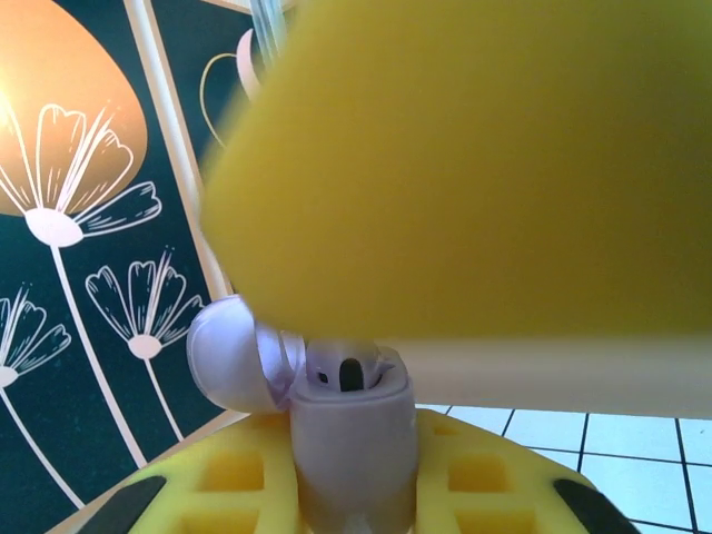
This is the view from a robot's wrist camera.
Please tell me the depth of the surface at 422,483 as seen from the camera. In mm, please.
61 millimeters

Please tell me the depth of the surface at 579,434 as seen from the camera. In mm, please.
564 millimeters

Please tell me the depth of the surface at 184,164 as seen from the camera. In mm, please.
626 millimeters

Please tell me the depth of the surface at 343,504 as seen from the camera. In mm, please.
62 millimeters

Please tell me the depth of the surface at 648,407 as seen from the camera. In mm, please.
625 millimeters

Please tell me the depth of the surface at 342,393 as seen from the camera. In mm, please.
66 millimeters

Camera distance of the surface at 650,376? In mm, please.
617 millimeters

